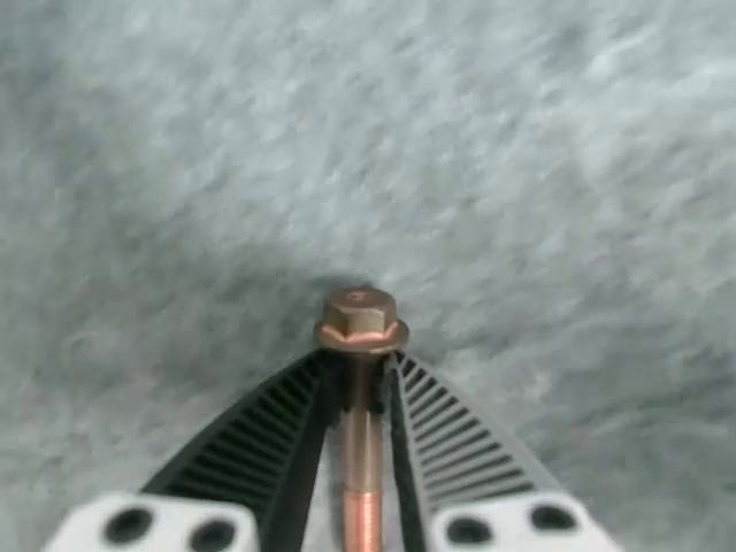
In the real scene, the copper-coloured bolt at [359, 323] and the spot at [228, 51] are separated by 6 cm, point to point.
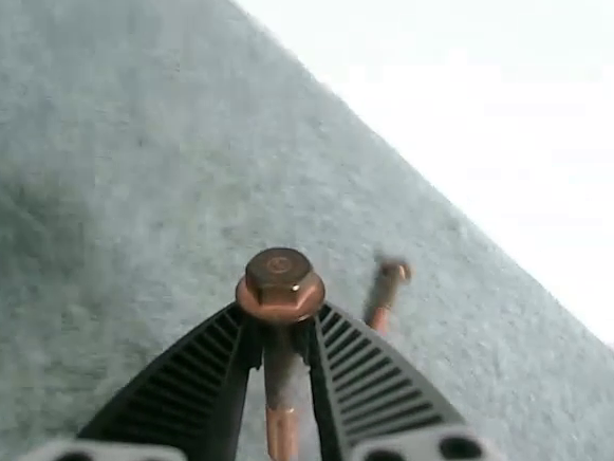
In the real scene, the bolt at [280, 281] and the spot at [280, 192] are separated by 21 cm, point to point.
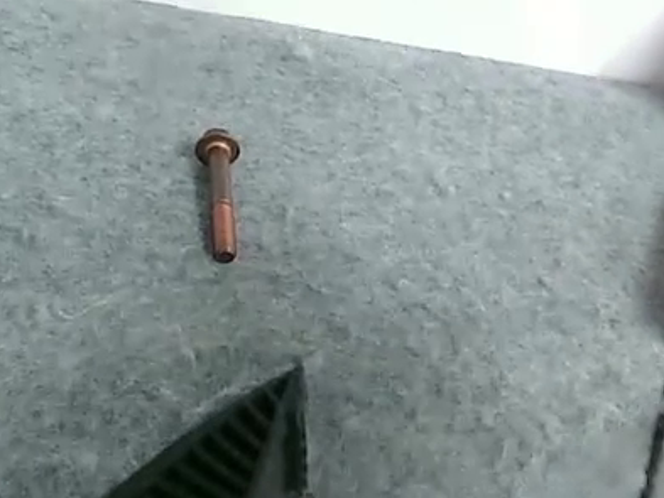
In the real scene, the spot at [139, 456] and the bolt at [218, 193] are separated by 13 cm, point to point.
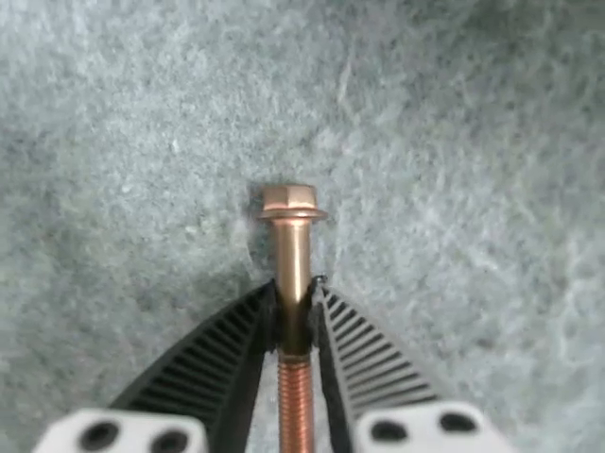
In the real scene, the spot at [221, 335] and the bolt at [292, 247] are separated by 3 cm, point to point.
